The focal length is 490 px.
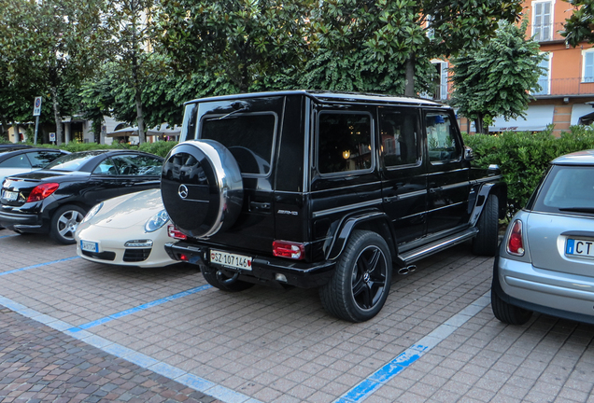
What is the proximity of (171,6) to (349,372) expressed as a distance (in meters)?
8.29

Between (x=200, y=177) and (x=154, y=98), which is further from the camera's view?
(x=154, y=98)

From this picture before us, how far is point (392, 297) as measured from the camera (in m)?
5.22

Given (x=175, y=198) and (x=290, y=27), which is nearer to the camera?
(x=175, y=198)

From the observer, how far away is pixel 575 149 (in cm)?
738

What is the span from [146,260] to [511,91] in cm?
1980

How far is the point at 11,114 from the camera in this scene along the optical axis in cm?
3269

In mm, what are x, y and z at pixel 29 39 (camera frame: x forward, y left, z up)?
(17156, 9289, 5625)

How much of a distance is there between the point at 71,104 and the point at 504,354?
3384cm

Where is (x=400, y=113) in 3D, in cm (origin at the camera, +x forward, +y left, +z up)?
(512, -107, 92)

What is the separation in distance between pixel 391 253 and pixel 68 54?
18.0 metres

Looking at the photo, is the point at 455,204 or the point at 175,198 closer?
the point at 175,198

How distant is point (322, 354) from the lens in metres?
3.92

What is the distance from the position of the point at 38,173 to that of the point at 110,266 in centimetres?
286

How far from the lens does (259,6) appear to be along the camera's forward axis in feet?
32.0

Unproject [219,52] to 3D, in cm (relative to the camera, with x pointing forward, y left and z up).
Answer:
(1014, 158, 306)

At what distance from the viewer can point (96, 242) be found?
5.96m

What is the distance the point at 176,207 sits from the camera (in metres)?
4.43

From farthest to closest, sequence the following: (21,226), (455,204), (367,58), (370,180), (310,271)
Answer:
1. (367,58)
2. (21,226)
3. (455,204)
4. (370,180)
5. (310,271)

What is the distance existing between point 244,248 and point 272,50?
6.36 metres

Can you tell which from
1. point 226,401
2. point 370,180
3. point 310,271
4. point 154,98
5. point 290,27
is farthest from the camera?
point 154,98

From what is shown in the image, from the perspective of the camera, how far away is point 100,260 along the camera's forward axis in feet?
19.7

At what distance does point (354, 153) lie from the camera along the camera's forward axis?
4512 mm
